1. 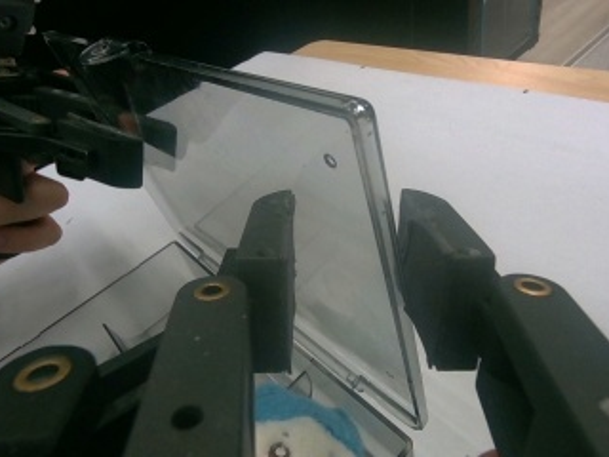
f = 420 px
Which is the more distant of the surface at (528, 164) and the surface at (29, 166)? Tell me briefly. Farther: the surface at (528, 164)
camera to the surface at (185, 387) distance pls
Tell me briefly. Approximately 5.3 cm.
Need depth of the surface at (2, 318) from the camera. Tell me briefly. Roughly 30.9 cm.
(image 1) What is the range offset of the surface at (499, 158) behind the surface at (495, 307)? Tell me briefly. 24.0 cm behind.
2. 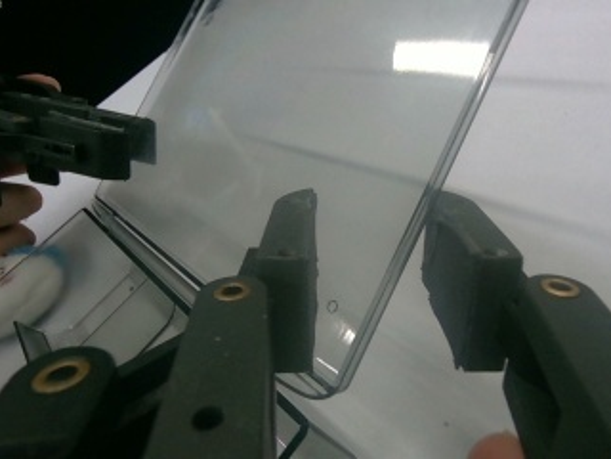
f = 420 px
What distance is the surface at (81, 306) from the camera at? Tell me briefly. Roughly 22.6 cm from the viewpoint.
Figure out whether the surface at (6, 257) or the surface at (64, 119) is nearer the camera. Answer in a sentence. That would be the surface at (64, 119).
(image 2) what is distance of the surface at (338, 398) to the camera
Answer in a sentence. The camera is 13.6 cm from the surface at (338, 398).
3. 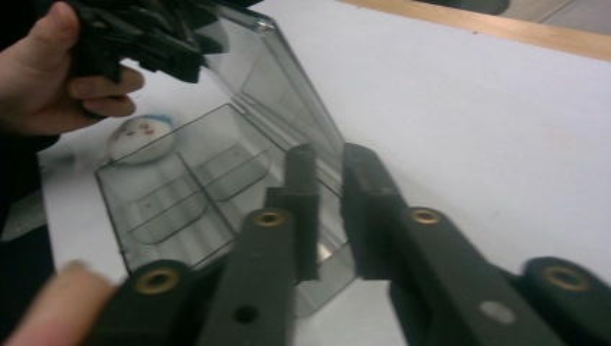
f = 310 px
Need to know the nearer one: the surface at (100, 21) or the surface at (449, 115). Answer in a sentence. I'd say the surface at (100, 21).
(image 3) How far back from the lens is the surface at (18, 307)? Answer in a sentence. It's roughly 32.0 cm from the lens.
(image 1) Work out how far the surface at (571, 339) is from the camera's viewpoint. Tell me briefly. Estimated at 5.9 cm.
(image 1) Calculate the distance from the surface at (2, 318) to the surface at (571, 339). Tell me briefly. About 36.5 cm apart.
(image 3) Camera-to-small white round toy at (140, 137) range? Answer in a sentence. It's roughly 29.2 cm from the lens.
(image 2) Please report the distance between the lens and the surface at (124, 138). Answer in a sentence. That's 19.7 cm.
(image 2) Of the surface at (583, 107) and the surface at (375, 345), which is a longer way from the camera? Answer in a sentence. The surface at (583, 107) is deeper.
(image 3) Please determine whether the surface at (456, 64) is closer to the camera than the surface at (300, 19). yes
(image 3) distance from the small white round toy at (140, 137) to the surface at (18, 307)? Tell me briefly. Roughly 22.4 cm.
